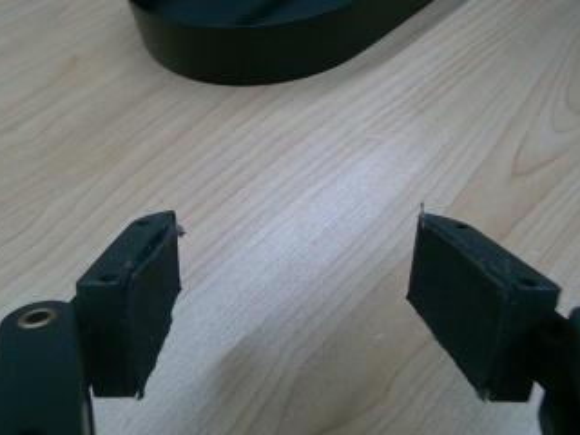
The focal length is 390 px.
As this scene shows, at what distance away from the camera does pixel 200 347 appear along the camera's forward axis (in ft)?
0.410

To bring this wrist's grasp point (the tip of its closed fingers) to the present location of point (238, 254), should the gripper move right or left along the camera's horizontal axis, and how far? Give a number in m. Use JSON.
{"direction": "left", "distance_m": 0.019}

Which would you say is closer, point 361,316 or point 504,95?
point 361,316

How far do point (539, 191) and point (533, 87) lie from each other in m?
0.059

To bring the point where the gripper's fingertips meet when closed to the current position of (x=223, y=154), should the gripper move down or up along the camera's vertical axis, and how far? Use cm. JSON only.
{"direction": "up", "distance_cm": 3.5}

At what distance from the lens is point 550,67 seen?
0.189m

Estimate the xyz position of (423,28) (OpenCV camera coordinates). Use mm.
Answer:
(70, -100, 213)

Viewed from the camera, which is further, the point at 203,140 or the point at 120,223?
the point at 203,140

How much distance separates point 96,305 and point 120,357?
0.43 inches

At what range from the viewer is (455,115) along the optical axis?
0.176m

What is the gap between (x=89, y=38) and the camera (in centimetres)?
23.0

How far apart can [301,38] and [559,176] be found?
11.9cm

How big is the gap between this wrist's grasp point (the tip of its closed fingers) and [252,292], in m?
0.030

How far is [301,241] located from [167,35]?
0.405 feet

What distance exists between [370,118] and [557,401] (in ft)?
0.439

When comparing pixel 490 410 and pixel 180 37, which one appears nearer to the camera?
pixel 490 410

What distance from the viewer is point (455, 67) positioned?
19.3 cm

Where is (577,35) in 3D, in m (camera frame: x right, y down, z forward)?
(0.138, -0.088, 0.201)

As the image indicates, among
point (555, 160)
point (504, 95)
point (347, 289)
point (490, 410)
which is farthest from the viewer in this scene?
point (504, 95)

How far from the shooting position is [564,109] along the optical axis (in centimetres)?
17.4

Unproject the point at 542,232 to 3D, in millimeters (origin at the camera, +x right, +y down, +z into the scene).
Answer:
(87, 5, 142)

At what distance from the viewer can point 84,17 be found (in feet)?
0.803

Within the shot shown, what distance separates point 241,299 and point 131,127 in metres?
0.106

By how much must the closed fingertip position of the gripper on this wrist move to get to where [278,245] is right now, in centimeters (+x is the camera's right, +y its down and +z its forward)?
(-0.5, 0.3, 3.1)

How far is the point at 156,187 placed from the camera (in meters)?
0.162

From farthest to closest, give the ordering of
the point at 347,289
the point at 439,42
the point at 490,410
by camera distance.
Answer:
the point at 439,42 > the point at 347,289 > the point at 490,410

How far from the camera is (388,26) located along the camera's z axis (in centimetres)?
20.8
